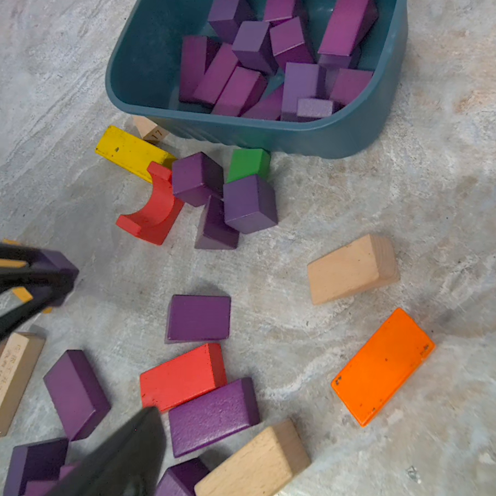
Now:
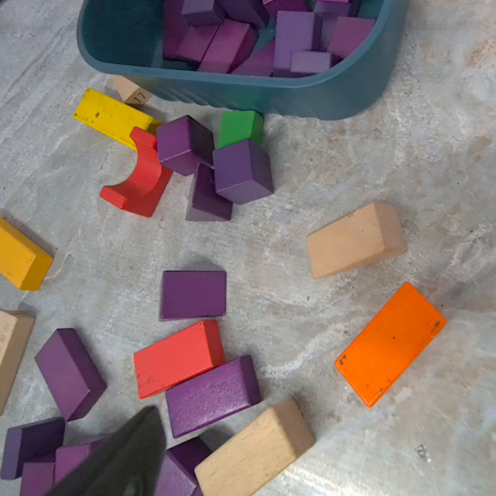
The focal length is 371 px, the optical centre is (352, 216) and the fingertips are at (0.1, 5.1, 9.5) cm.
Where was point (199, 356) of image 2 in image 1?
[202, 377]
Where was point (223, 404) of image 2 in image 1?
[224, 424]
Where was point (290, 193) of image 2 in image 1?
[293, 225]
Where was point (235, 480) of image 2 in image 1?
out of view
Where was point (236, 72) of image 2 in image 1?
[246, 114]
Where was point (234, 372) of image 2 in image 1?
[235, 393]
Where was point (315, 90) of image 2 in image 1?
[318, 133]
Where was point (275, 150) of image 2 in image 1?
[280, 185]
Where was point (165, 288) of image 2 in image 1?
[172, 312]
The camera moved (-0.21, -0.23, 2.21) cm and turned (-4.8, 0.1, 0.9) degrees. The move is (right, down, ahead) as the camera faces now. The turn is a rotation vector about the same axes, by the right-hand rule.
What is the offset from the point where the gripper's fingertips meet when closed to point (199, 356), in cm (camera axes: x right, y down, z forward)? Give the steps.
Match in image 1: (202, 377)
Lens distortion: small, but non-square pixels can throw off triangulation
Depth ≈ 25.8 cm
Right of the camera ≈ -10.7 cm
Down from the camera ≈ 9.1 cm
Offset = (right, down, depth) − fingertips = (-10.7, 9.1, 25.8) − (0.1, 5.1, 9.5) = (-10.8, 4.0, 16.3) cm
Between the fingers? no
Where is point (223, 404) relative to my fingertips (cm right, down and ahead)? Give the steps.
Match in image 1: (224, 424)
Lens distortion: small, but non-square pixels can throw off triangulation
Depth ≈ 24.7 cm
Right of the camera ≈ -8.6 cm
Down from the camera ≈ 11.7 cm
Offset = (right, down, depth) − fingertips = (-8.6, 11.7, 24.7) − (0.1, 5.1, 9.5) = (-8.7, 6.6, 15.2) cm
Between the fingers? no
